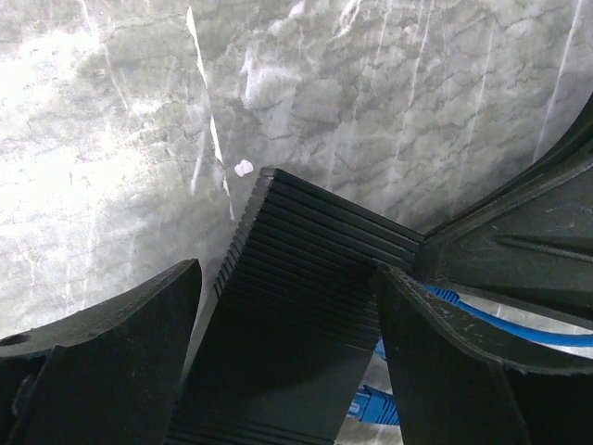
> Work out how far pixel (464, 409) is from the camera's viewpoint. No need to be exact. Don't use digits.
seven centimetres
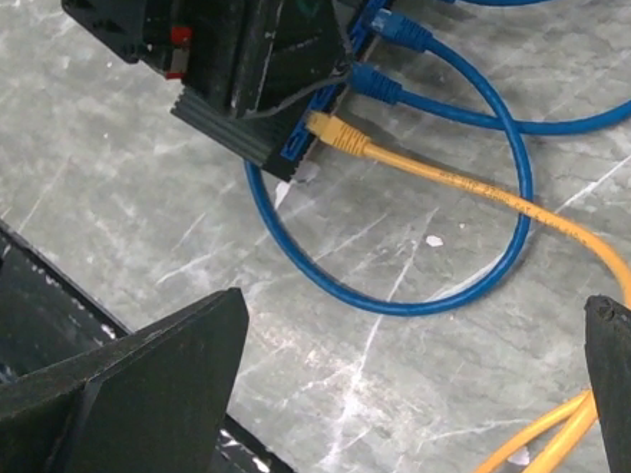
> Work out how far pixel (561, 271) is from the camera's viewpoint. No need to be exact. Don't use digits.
twenty-seven centimetres
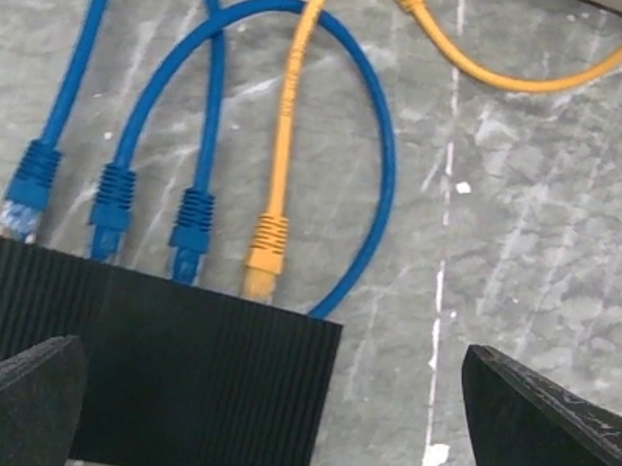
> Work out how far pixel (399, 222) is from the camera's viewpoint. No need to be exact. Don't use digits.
thirty-one centimetres
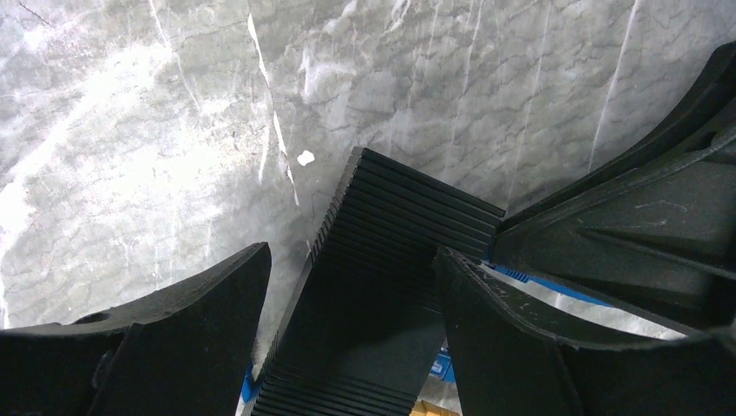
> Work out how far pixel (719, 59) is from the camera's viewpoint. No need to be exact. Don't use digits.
fifteen centimetres
